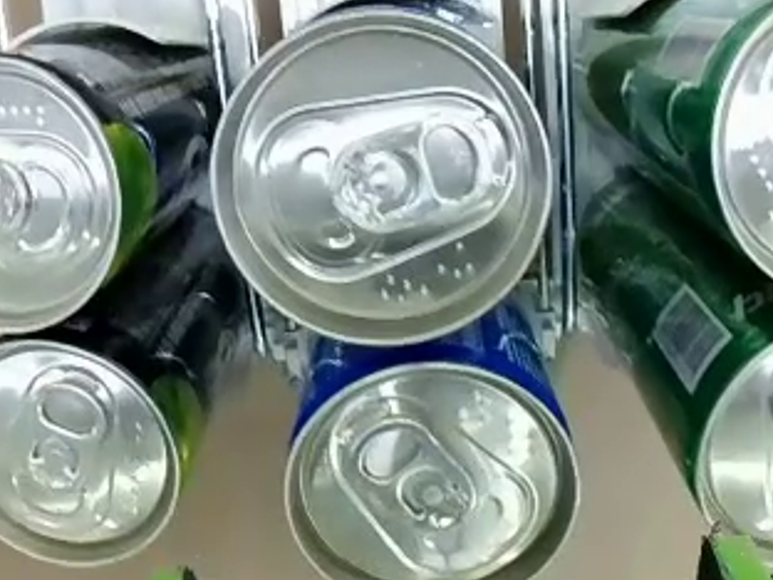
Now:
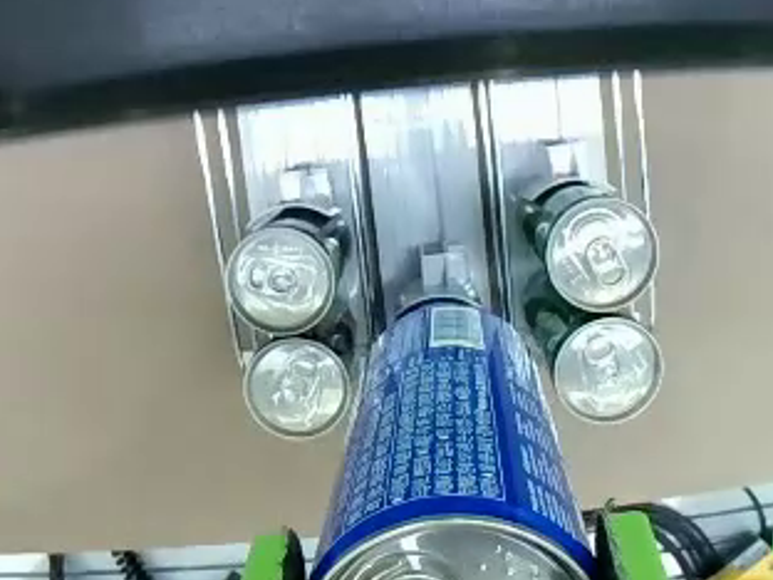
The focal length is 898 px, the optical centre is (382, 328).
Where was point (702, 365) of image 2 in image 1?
out of view
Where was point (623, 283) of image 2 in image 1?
out of view
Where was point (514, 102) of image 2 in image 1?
out of view
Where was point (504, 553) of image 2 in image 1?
moved
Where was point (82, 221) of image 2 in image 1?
out of view
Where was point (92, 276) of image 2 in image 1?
out of view
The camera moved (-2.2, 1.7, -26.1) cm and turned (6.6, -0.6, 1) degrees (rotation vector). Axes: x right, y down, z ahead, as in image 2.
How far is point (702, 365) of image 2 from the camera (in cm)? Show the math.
In image 1: out of view, so can't triangulate
Depth by eye ≈ 55.1 cm
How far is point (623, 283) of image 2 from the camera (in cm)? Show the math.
In image 1: out of view, so can't triangulate
Depth by eye ≈ 39.5 cm
